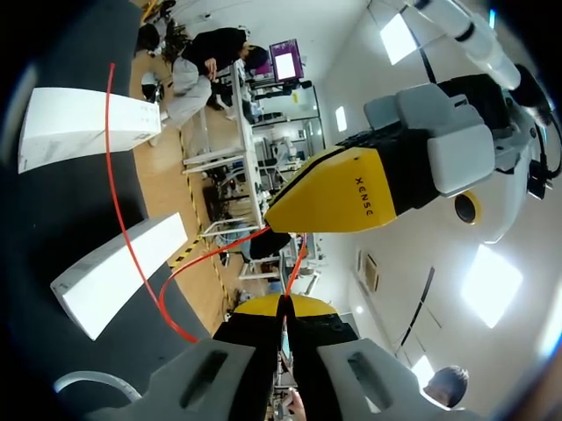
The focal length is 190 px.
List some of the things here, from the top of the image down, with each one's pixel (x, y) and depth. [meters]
1. purple monitor: [285, 56], 1.637 m
2. white metal workbench: [246, 152], 1.641 m

